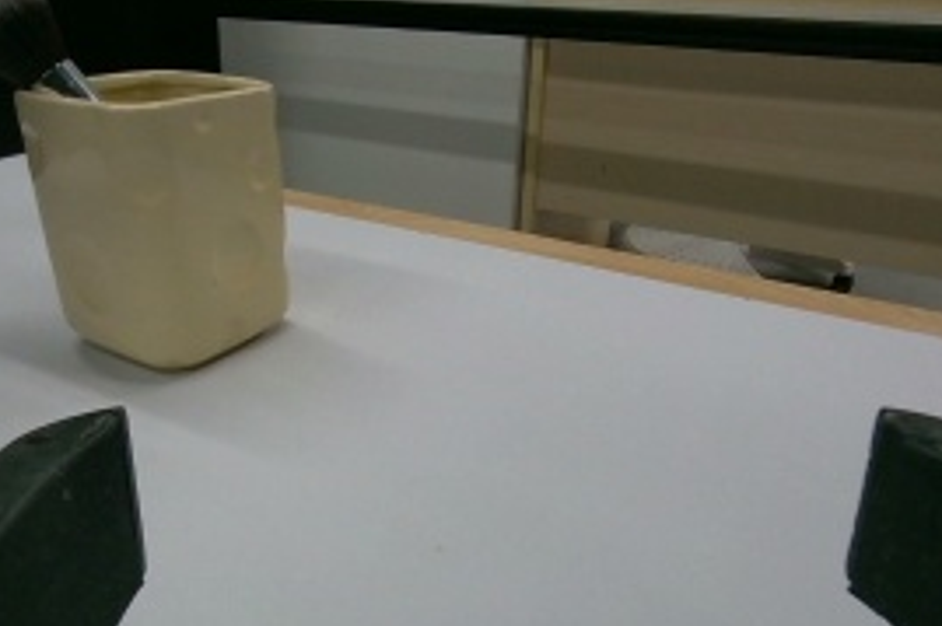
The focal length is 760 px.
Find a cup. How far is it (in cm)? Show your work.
Pixel: (159, 215)
Endpoints: (45, 231), (282, 208)
Size in the image = √((282 − 45)² + (231 − 208)²) = 238 px
Real size ≈ 9.7 cm
Depth = focal length × real size / size in the image = 760 × 9.7 / 238 = 31.0 cm
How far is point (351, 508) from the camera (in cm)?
24.6
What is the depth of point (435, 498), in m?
0.25
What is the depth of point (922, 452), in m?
0.08
